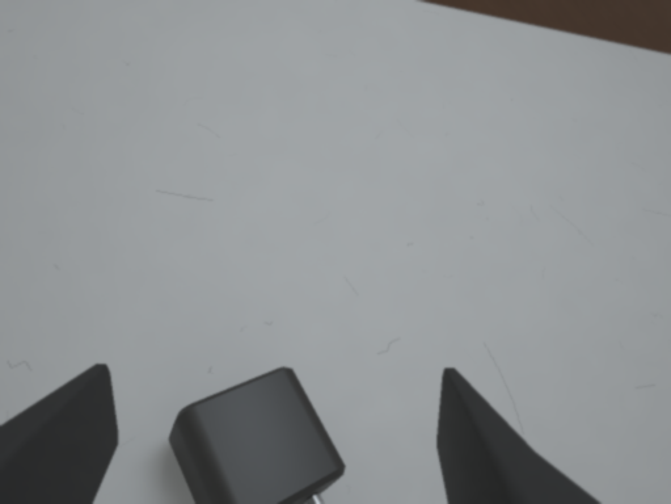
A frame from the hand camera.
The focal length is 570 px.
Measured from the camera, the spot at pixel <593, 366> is 254 mm away.
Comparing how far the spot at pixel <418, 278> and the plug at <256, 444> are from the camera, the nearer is the plug at <256, 444>.
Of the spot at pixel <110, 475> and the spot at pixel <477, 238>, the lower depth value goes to the spot at pixel <110, 475>.
